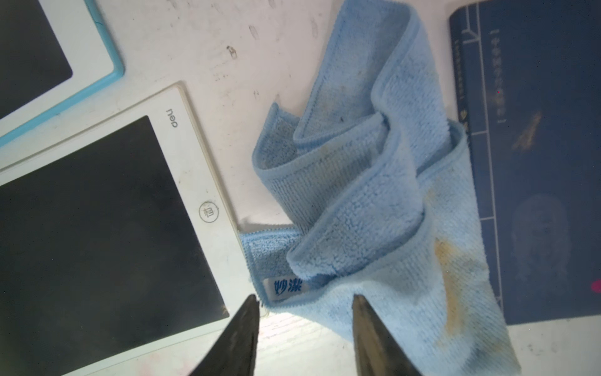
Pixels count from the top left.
Query: Suppose the image were accidentally flipped horizontally. Would the dark blue book then show up to the left or right of the tablet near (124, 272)?
Result: left
Query: If the tablet were pulled directly toward the dark blue book, would it move to the right or left in the image?
Result: right
